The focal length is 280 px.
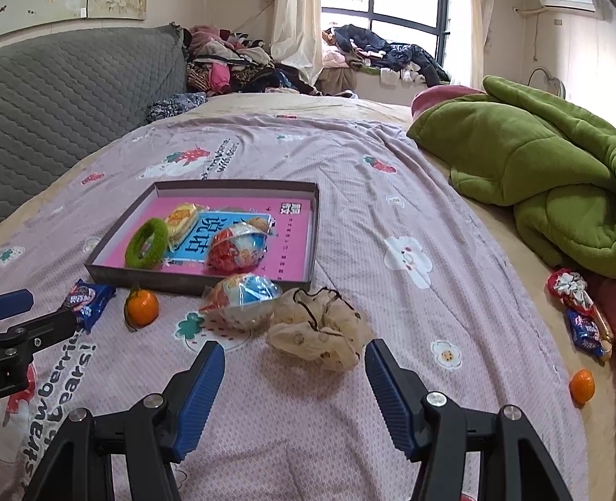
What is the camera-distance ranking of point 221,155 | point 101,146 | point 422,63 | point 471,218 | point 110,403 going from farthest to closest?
point 422,63
point 101,146
point 221,155
point 471,218
point 110,403

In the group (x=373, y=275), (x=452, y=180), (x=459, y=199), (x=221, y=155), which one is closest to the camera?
(x=373, y=275)

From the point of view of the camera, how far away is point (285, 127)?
30.34 inches

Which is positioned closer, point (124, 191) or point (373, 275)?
point (373, 275)

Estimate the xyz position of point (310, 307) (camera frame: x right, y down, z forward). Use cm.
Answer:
(0.3, 5.2, 24.7)

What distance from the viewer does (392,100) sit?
2411 millimetres

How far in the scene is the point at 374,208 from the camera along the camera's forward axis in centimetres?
43.5

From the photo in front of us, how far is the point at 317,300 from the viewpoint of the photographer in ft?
0.841

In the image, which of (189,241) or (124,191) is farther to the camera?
(124,191)

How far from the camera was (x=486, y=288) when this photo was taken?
29.7 centimetres

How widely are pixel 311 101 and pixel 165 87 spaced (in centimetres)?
82.6

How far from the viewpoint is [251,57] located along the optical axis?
1.665 m

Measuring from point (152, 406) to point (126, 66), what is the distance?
4.790ft

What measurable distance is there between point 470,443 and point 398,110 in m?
1.528

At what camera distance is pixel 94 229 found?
37.1 cm

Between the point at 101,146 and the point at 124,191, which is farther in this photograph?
the point at 101,146

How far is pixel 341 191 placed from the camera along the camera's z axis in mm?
485

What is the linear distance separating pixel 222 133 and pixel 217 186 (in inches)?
14.88

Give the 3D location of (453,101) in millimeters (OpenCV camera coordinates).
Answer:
(407, -425, 616)

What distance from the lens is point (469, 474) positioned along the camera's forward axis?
0.137 m

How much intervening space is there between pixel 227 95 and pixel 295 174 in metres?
1.319

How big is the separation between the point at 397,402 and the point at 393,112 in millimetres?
1412

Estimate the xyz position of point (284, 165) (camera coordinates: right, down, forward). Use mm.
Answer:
(-47, -177, 556)
